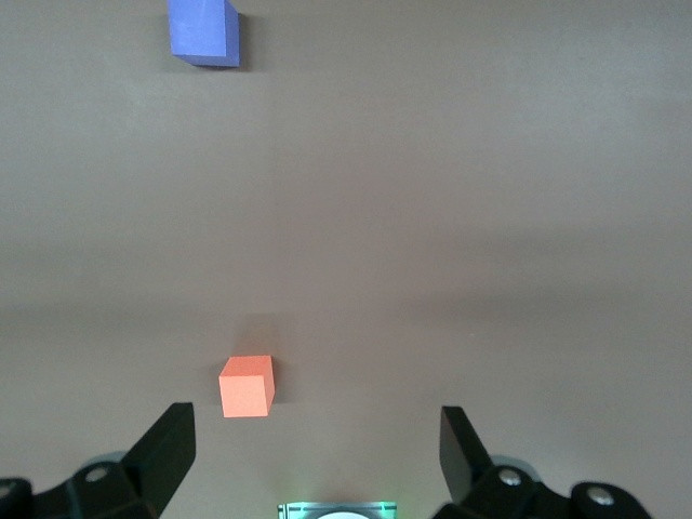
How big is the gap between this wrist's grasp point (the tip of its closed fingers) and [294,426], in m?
0.53

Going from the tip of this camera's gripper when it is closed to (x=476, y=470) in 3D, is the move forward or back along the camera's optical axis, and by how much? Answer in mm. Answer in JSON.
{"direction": "back", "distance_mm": 51}

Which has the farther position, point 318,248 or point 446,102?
point 318,248

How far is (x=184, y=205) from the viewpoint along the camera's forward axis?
0.55 metres

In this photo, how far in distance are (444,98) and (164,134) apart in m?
0.36

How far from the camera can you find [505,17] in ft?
1.64

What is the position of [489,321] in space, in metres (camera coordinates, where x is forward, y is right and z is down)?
(0.604, 0.203, 0.087)

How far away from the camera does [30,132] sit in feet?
1.72

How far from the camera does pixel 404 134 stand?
53.3cm

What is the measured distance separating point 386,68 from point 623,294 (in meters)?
0.46

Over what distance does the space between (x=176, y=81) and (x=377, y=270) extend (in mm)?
351

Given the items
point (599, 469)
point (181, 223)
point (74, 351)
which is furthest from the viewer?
point (599, 469)

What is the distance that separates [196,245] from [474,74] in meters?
0.42

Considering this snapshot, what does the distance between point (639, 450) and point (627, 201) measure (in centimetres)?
41.1

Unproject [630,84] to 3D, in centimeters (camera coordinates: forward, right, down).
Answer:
(52.1, 35.4, -22.2)

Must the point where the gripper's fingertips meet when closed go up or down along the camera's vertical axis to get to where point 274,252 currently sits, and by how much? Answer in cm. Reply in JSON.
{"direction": "up", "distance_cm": 7.2}

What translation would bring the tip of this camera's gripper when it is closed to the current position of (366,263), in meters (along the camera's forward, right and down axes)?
(0.413, 0.034, -0.057)

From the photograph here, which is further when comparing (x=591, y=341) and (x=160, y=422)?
(x=591, y=341)

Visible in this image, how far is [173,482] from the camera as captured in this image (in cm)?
13.1

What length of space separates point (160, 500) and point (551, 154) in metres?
0.57

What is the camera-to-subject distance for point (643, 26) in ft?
1.65

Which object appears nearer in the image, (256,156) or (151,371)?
(256,156)

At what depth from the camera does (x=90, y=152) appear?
0.53m

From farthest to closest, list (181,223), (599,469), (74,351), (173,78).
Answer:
(599,469), (74,351), (181,223), (173,78)

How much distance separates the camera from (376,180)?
0.55 metres

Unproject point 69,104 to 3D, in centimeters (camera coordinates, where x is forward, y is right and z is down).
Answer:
(51.6, -34.8, -19.5)

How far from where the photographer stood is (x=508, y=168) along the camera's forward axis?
54.5 centimetres
